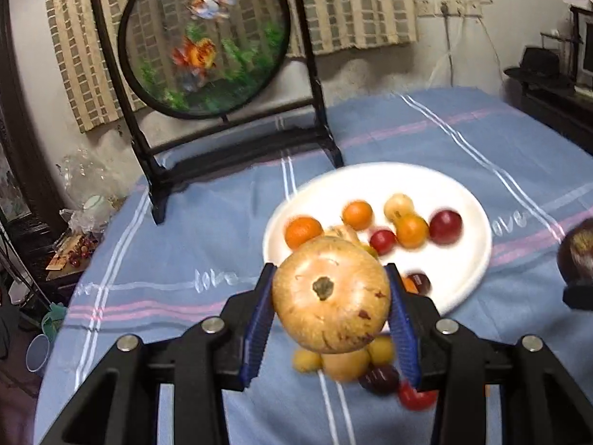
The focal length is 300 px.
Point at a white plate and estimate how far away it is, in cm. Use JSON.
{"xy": [455, 270], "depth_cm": 28.2}
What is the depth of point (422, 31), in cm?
104.2
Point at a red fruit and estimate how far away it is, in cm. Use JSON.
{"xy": [447, 222], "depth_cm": 29.7}
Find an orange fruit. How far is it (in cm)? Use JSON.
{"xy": [303, 228], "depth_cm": 32.4}
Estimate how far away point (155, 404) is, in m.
0.06
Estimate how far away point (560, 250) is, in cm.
11.1
